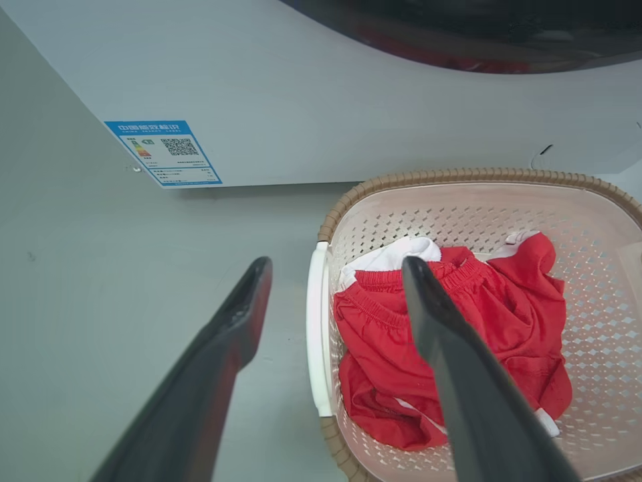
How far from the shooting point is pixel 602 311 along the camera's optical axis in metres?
0.29

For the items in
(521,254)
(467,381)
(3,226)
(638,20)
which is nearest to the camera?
(467,381)

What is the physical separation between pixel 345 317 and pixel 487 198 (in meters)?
0.17

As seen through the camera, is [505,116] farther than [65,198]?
No

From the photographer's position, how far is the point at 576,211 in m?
0.29

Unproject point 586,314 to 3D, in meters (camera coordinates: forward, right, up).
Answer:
(0.310, 0.274, -0.076)

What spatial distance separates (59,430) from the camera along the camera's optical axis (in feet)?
1.05

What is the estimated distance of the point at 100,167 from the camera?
432 millimetres

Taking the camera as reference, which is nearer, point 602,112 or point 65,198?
point 602,112

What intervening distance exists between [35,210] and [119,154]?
4.75 inches

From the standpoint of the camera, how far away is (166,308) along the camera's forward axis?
36.8cm

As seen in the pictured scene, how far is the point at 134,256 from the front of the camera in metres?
0.39

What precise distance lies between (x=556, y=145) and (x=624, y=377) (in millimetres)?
240

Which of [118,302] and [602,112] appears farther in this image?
[118,302]

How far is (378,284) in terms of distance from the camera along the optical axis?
32.7 cm

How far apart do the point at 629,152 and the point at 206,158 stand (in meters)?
0.49

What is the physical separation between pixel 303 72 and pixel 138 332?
314 millimetres

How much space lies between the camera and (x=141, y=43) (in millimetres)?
216

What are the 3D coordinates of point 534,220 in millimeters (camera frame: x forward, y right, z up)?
(312, 214, 21)

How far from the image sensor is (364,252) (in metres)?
0.34

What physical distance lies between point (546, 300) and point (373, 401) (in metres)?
0.21

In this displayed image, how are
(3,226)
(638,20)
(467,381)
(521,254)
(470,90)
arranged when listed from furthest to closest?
(3,226)
(521,254)
(470,90)
(638,20)
(467,381)

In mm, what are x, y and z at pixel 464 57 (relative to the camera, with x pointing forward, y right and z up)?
(195, 87, 112)
